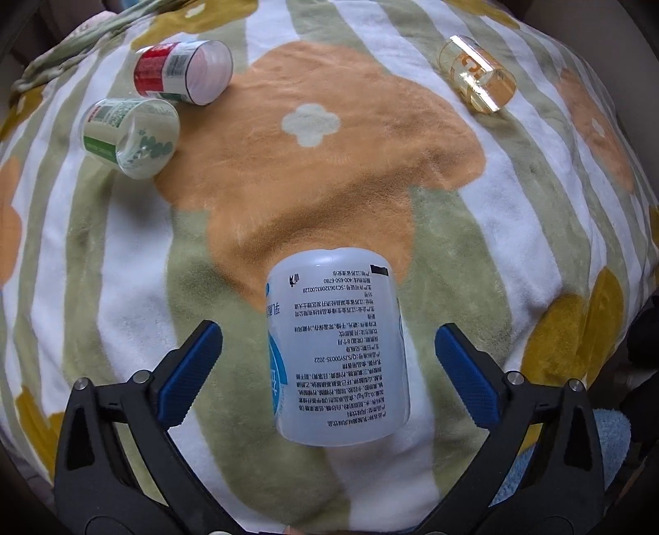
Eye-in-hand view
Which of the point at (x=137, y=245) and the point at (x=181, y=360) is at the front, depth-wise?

The point at (x=181, y=360) is closest.

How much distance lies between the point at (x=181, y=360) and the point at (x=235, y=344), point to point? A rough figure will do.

Straight line: 58 mm.

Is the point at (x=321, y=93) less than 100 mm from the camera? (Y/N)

N

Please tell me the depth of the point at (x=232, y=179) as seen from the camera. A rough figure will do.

165 mm.

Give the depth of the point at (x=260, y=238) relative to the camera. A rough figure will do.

Approximately 150 mm.

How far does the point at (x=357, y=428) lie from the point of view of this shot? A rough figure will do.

Its depth is about 71 mm.

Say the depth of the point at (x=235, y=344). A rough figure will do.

It's about 132 mm away.

